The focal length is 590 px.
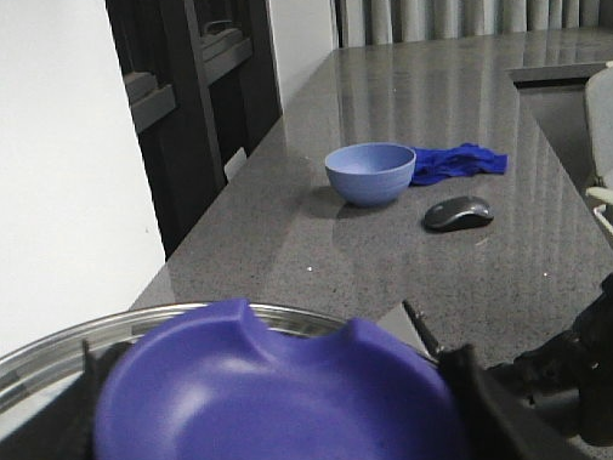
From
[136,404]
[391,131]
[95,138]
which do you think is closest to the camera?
[136,404]

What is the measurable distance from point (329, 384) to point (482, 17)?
244.2cm

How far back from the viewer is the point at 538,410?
0.397 m

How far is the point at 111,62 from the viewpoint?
2.312ft

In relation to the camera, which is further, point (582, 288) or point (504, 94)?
point (504, 94)

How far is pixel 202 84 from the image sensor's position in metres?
1.646

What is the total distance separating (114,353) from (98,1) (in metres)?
0.681

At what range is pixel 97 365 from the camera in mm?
93

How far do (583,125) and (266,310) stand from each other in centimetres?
175.6

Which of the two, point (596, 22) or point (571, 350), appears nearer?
point (571, 350)

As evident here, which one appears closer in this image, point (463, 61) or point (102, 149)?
point (102, 149)

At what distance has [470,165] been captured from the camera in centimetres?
102.2

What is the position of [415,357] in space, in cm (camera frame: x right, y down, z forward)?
(1.8, 2.1, 9.7)

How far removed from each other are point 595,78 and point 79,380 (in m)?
1.574

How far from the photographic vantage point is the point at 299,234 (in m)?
0.885

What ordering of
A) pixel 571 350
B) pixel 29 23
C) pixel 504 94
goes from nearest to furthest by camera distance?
1. pixel 571 350
2. pixel 29 23
3. pixel 504 94

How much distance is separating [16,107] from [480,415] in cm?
55.5

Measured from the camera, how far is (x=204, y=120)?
167.0 cm

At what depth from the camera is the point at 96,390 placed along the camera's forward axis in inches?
3.41

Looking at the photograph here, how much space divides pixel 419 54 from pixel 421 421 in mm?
2212

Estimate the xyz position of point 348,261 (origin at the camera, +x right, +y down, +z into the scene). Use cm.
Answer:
(5.7, 4.2, 79.5)

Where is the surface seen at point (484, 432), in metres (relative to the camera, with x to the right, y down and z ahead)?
(0.025, 0.028, 0.085)

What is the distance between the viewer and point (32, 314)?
557mm
